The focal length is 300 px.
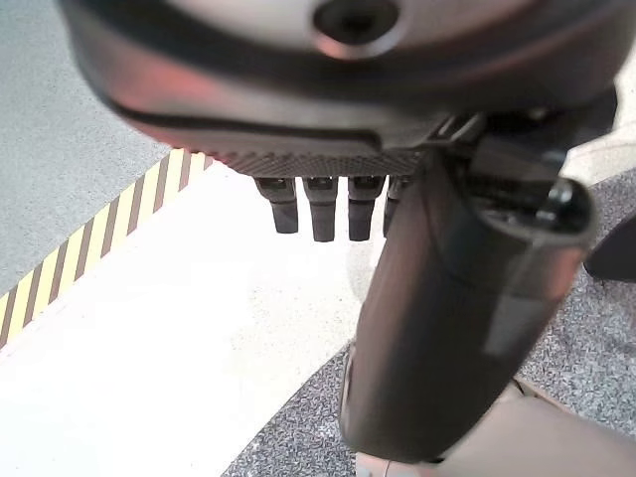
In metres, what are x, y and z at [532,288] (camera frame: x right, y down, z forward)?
(0.040, 0.008, 0.061)

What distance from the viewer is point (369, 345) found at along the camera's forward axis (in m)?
0.090

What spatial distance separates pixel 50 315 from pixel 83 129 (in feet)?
1.258

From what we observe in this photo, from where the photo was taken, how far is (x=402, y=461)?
10.8 cm

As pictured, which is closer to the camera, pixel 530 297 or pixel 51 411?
pixel 530 297

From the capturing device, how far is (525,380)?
17.75 inches

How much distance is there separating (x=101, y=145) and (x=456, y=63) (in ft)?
2.570

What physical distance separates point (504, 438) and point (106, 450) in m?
0.654

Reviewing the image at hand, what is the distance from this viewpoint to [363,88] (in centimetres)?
5.1

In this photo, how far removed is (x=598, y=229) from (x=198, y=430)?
0.726m

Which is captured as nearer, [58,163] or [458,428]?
[458,428]

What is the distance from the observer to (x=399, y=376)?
8.4cm

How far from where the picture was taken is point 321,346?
1.642 feet

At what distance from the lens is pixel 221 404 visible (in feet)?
1.635

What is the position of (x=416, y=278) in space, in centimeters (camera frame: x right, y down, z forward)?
(2.0, 0.7, 7.1)

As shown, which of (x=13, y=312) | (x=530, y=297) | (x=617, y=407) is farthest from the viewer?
(x=13, y=312)

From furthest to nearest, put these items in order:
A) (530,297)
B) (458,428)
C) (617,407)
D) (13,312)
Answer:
(13,312) > (617,407) > (458,428) > (530,297)

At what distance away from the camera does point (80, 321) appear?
21.78 inches

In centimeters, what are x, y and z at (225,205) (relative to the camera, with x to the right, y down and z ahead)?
(-20.4, -8.5, 56.6)

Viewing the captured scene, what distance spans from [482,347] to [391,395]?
3.3 centimetres

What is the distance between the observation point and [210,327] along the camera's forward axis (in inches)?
20.75

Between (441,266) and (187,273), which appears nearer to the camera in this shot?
(441,266)
